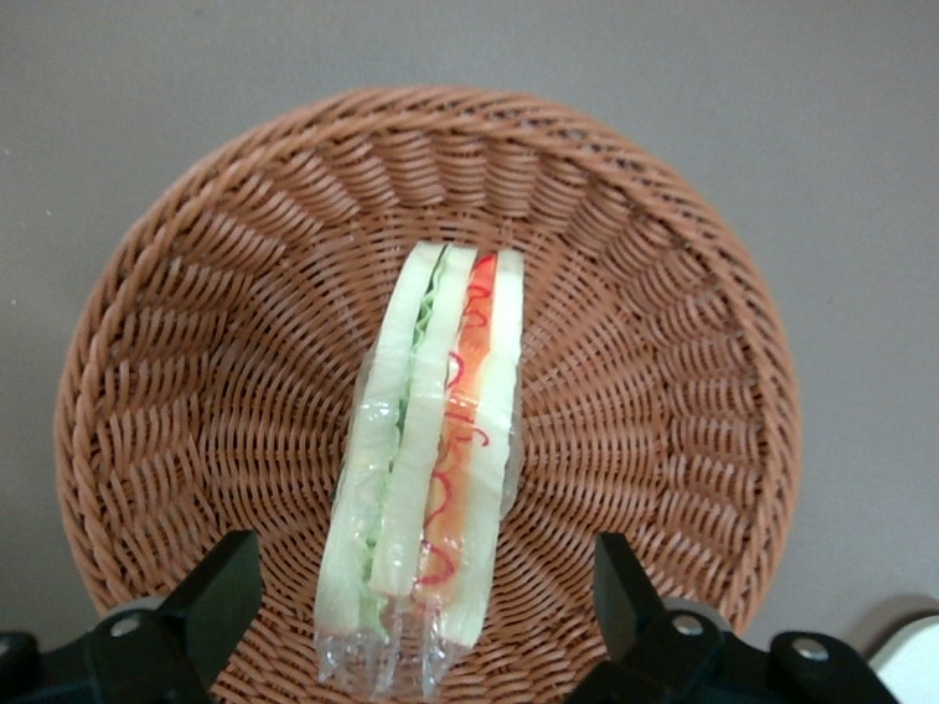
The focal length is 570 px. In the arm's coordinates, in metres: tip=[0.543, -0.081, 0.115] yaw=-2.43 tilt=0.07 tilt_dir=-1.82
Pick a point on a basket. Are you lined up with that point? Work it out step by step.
Basket: at (206, 368)
Where the gripper would land: (431, 541)
Error right in the image ≈ -0.100 m
Error up in the image ≈ 0.039 m
Image right, in the arm's axes = (cos(yaw), sin(yaw)) = (cos(-2.43), sin(-2.43)) = (-0.757, -0.653)
Image up, in the arm's axes = (-sin(yaw), cos(yaw)) = (0.653, -0.757)
Move = error right × image right + error up × image up = -0.100 × (-0.757, -0.653) + 0.039 × (0.653, -0.757) = (0.101, 0.036) m
New position = tip + move = (0.543, -0.081) + (0.101, 0.036) = (0.644, -0.045) m
Distance to move = √(0.101² + 0.036²) = 0.107 m
Lined up (within 0.02 m)? 0.107 ≥ 0.02, so no
